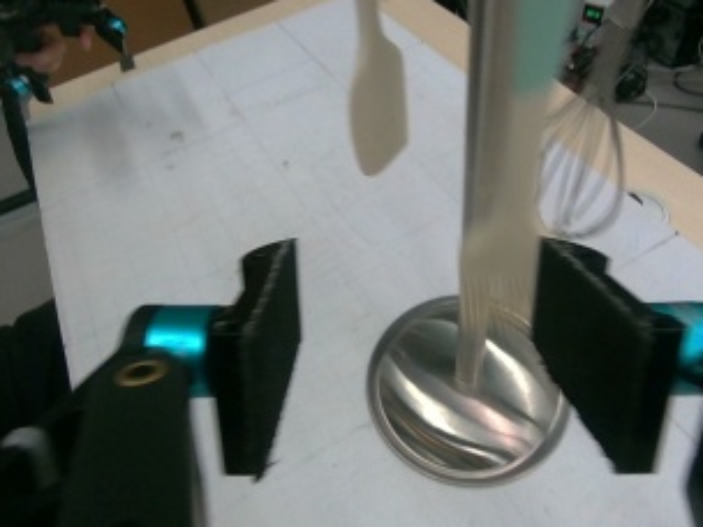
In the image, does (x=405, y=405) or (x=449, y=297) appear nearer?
(x=405, y=405)

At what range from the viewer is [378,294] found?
427 mm

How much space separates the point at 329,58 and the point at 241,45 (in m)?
0.14

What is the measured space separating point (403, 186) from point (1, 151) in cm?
177.9

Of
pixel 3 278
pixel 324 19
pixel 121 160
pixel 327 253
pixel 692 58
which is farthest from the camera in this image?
pixel 692 58

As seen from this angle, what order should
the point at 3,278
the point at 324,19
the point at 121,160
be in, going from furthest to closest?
the point at 3,278
the point at 324,19
the point at 121,160

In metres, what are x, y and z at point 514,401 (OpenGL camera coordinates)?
(0.114, -0.096, -0.349)

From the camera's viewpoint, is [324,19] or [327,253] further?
[324,19]

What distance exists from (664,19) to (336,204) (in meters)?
1.52

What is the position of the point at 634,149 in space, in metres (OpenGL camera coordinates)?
(0.293, 0.118, -0.508)

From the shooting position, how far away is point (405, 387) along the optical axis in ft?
1.22

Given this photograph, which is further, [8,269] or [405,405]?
[8,269]

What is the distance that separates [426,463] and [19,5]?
551 mm

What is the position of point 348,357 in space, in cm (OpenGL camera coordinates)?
(-0.2, -7.4, -39.7)

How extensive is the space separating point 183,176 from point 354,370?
1.014 ft

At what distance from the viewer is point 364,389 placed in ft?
1.24

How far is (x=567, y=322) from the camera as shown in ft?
0.29

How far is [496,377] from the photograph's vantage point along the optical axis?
0.36m

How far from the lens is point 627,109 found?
1448 mm

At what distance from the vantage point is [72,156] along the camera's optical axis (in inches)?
24.15

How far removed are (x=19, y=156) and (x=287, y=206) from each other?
403 millimetres

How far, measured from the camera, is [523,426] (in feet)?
1.11

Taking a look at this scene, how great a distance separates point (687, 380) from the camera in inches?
2.79
